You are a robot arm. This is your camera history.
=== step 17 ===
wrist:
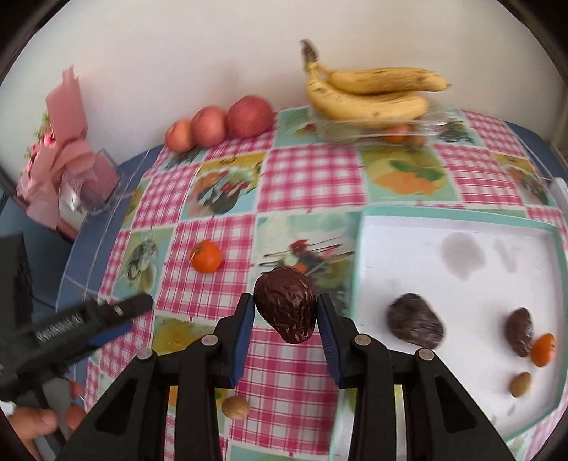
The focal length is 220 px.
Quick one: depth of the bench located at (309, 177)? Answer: ~0.245 m.
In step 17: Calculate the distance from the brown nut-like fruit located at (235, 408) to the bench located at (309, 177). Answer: ~0.248 m.
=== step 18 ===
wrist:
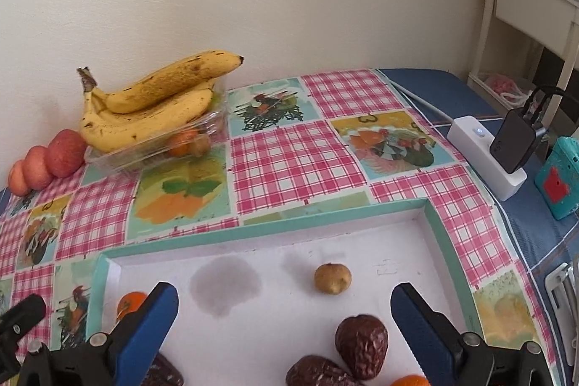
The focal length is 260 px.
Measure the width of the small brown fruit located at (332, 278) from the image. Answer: ~0.026 m.
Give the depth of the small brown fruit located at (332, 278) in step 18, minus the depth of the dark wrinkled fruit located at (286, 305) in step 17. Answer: 0.058 m.
